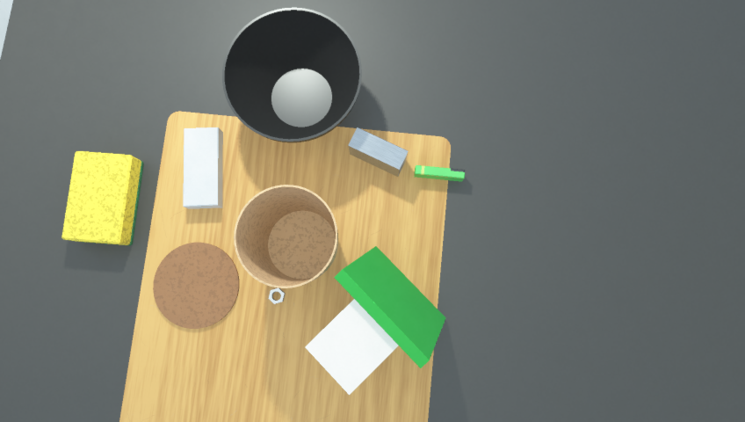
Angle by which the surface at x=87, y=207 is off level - 0 degrees
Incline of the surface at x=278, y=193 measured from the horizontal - 87 degrees
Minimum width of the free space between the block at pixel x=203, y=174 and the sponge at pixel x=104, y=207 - 55 millimetres
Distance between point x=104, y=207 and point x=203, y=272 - 130 millimetres
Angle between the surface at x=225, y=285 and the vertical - 90 degrees
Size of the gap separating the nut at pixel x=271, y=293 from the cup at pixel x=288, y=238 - 14 millimetres
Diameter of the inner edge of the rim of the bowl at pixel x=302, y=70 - 144 millimetres
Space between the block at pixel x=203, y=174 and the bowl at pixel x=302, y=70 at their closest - 44 millimetres
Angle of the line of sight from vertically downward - 8 degrees
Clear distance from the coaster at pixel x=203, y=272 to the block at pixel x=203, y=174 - 40 millimetres
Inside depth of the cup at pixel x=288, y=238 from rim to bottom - 112 millimetres
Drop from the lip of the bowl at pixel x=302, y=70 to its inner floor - 74 millimetres
